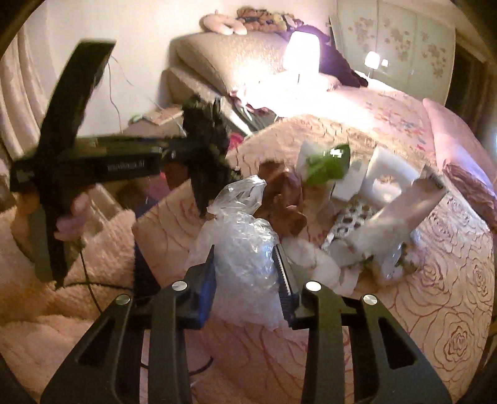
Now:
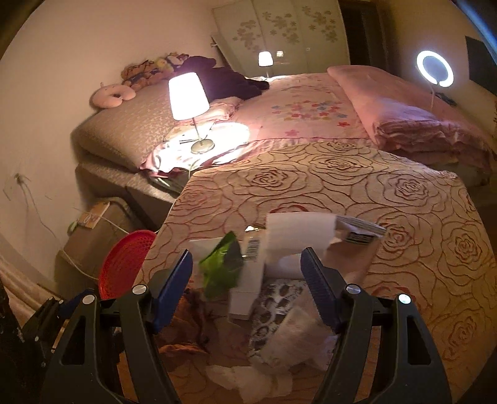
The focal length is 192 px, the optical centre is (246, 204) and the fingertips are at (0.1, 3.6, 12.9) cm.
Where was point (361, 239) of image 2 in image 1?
[437, 184]
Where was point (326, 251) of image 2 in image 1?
[413, 183]
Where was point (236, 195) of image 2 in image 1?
[337, 137]
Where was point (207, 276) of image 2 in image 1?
[317, 164]
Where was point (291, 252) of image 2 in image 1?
[383, 179]
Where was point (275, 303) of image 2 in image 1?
[357, 213]
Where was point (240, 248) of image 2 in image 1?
[350, 157]
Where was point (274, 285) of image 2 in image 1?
[359, 201]
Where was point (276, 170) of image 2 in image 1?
[371, 138]
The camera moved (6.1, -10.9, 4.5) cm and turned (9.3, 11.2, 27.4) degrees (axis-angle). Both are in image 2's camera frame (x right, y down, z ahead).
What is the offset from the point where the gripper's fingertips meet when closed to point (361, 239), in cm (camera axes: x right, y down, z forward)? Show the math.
Same point in image 1: (437, 184)
Lens distortion: too large to triangulate
Estimated depth: about 12.3 cm
Right of the camera: about 8.5 cm
Down from the camera: about 2.6 cm
From the fingertips = (right, down, depth) - fingertips = (8.5, 2.6, 12.3) - (0.1, 3.6, 12.9) = (8.4, -1.0, -0.6) cm
If I closed now, would that point be between the fingertips? no
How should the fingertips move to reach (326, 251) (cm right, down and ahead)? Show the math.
Same point in image 1: (413, 183)
Lens distortion: too large to triangulate
Estimated depth: about 14.0 cm
Right of the camera: about 6.4 cm
Down from the camera: about 3.8 cm
From the fingertips = (right, down, depth) - fingertips = (6.4, 3.8, 14.0) - (0.1, 3.6, 12.9) = (6.3, 0.2, 1.1) cm
If I closed now, would that point be between the fingertips? no
